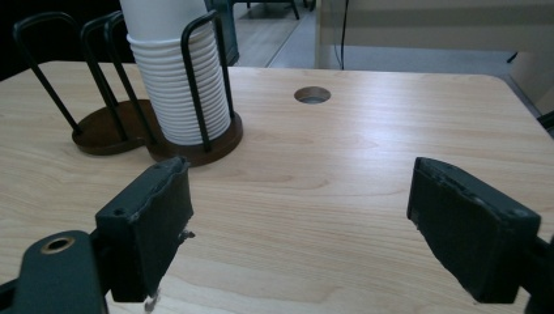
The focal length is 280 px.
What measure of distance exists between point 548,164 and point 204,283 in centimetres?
31.5

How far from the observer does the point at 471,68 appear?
1.882 meters

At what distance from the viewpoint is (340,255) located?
0.202 m

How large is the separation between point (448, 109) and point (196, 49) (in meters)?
0.292

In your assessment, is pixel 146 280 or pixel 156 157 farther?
pixel 156 157

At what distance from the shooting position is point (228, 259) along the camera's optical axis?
20.5cm

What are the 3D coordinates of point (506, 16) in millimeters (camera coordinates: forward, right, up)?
(1176, 963, 589)

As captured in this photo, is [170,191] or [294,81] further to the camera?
[294,81]

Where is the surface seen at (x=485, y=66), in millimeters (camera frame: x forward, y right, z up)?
(1901, 1418, 618)

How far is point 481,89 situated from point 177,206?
42.2 cm

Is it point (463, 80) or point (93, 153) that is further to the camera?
point (463, 80)

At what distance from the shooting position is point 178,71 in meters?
0.244

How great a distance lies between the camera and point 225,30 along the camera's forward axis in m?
1.816

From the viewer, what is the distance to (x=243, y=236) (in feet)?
0.723

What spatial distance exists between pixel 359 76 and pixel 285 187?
0.249 metres

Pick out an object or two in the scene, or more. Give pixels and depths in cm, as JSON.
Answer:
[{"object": "cups", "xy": [173, 85], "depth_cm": 25.1}]

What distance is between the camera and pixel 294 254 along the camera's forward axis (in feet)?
0.673

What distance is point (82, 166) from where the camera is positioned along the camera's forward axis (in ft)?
0.984
